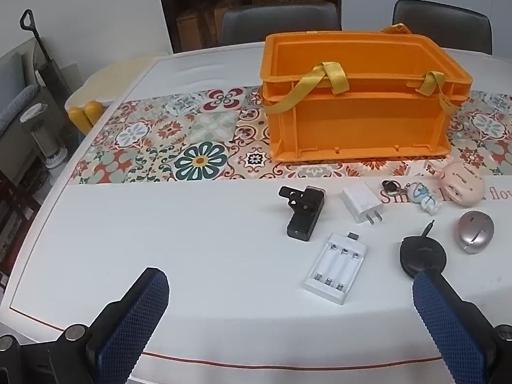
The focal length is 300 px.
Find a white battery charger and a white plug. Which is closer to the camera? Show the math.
White battery charger: pixel (335, 266), depth: about 32.3 cm
White plug: pixel (361, 202), depth: about 36.4 cm
Compare the depths: 32.3 < 36.4
Closer: white battery charger
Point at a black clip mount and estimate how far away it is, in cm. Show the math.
Pixel: (303, 211)
Opposite edges: (301, 190), (301, 240)
Apparent size = 240 - 190 = 50 px
True size: about 5.9 cm
Depth = focal length * true size / apparent size = 300 * 5.9 / 50 = 35.4 cm
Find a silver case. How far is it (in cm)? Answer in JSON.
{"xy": [476, 231], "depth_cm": 31.1}
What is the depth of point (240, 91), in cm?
62.5
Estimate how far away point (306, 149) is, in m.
0.440
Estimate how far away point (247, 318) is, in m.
0.292
